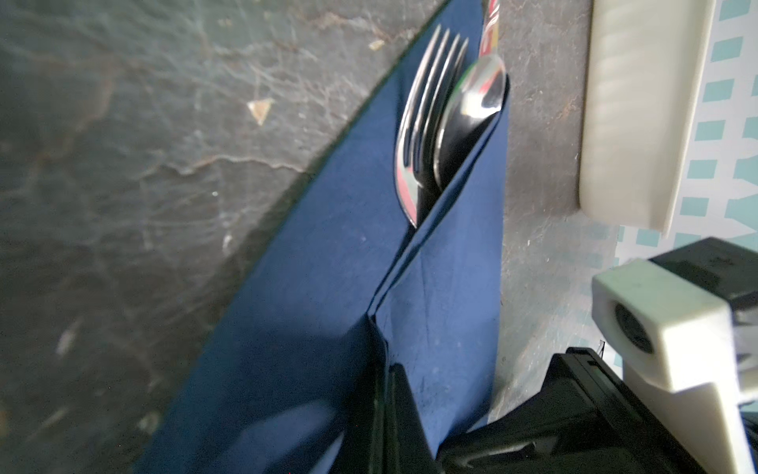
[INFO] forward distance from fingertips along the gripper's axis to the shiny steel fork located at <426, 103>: 3.8 cm
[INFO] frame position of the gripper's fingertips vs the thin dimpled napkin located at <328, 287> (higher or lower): lower
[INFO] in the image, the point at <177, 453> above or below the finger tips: below
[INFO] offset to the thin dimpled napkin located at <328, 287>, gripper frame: 1.5 cm left / 3.9 cm up / 0.0 cm forward
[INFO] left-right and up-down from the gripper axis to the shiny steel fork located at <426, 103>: 1.6 cm right / 8.3 cm up
